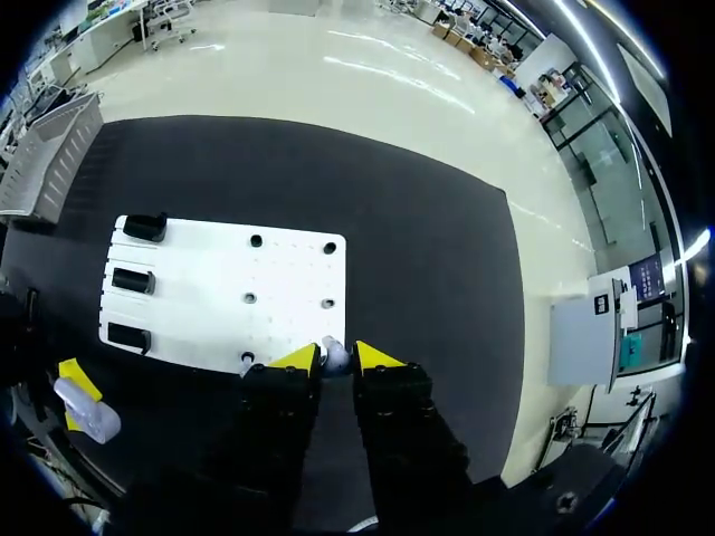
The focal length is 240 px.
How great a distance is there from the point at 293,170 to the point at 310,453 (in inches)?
13.59

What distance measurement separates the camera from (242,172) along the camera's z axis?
261 mm

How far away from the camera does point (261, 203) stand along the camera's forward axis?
259 millimetres

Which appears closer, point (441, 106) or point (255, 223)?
point (255, 223)

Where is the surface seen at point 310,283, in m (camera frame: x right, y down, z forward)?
(-0.036, 0.023, 0.246)

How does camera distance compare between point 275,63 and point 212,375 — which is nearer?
point 212,375

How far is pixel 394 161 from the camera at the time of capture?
34.0 centimetres

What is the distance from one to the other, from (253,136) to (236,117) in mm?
54

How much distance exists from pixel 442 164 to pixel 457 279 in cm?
21.2

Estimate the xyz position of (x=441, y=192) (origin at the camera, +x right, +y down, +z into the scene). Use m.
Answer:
(0.159, -0.111, 0.353)

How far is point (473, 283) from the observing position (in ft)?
1.06

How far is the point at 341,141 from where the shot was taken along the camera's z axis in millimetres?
320

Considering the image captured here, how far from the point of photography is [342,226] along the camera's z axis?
28.1cm

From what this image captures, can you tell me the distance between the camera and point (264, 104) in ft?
4.02

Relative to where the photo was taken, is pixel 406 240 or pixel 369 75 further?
pixel 369 75

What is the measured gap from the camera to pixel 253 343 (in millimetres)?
213

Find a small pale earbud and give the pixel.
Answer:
[334,351]

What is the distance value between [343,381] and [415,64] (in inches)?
126.98
